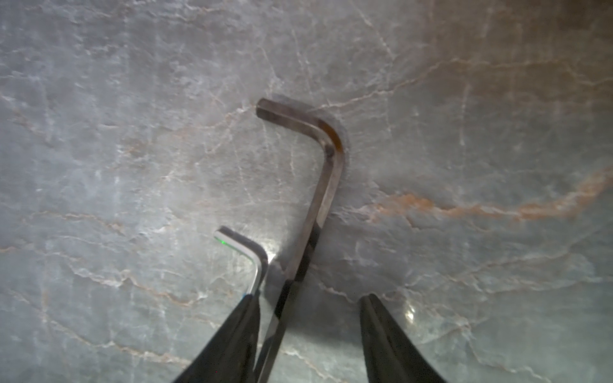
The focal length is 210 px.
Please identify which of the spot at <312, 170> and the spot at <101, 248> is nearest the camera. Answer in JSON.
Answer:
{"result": "spot at <312, 170>"}
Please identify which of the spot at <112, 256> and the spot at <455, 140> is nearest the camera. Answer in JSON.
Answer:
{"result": "spot at <455, 140>"}
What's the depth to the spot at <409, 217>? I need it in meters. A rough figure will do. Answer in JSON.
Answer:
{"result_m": 0.09}
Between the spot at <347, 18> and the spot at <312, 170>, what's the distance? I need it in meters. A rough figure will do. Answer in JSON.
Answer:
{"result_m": 0.06}
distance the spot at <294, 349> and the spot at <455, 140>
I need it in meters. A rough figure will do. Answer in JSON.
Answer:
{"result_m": 0.11}
